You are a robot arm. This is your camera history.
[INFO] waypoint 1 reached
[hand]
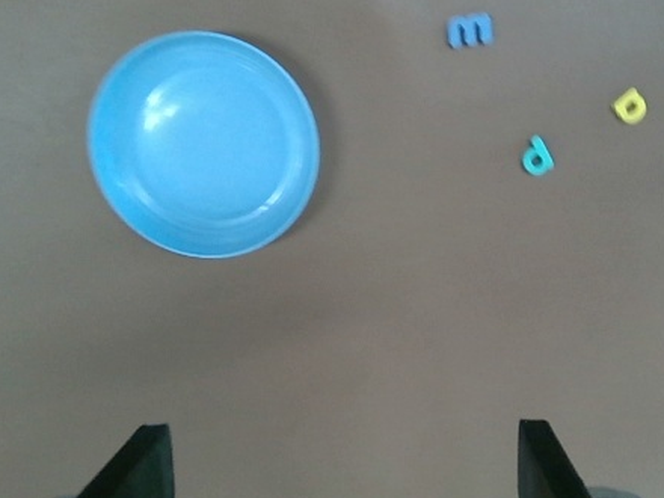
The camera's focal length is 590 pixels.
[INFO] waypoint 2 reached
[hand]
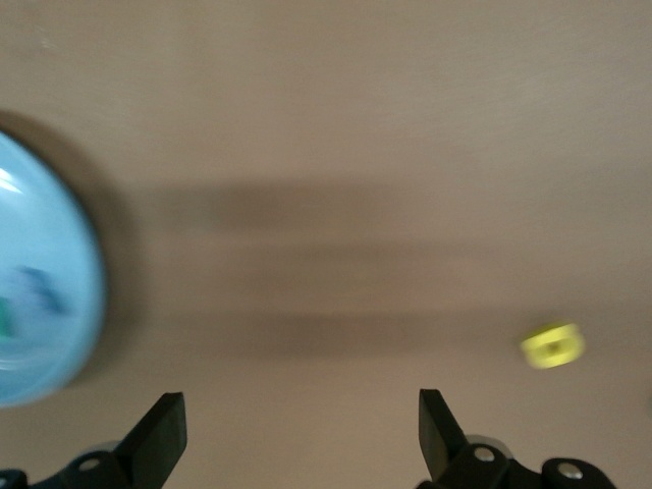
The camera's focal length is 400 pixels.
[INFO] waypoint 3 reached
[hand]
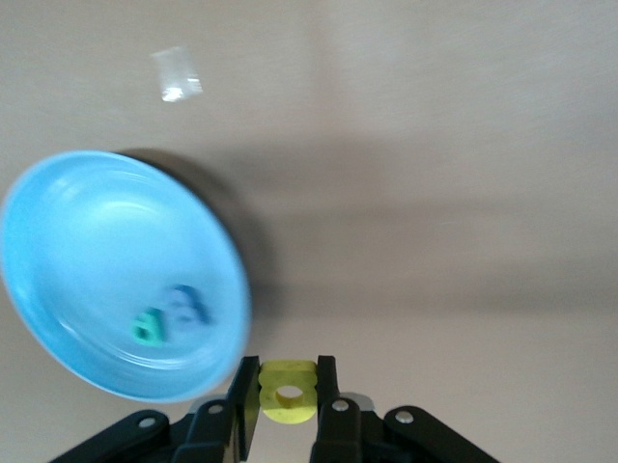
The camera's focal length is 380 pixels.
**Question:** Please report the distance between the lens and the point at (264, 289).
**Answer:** 27.1 cm.

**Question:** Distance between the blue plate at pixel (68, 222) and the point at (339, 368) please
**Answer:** 23.2 cm.

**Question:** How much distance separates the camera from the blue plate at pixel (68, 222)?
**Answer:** 28.0 cm.

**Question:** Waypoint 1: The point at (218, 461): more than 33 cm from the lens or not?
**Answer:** Yes.

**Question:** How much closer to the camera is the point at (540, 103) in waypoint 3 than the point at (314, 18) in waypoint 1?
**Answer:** 30.0 cm.

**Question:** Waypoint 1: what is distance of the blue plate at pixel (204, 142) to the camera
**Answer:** 53.2 cm.

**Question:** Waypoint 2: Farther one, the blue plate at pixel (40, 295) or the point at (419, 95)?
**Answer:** The blue plate at pixel (40, 295).

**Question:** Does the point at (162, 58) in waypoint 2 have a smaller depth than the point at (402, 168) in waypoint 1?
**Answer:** Yes.

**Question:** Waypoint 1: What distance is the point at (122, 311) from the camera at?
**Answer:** 59.4 cm.

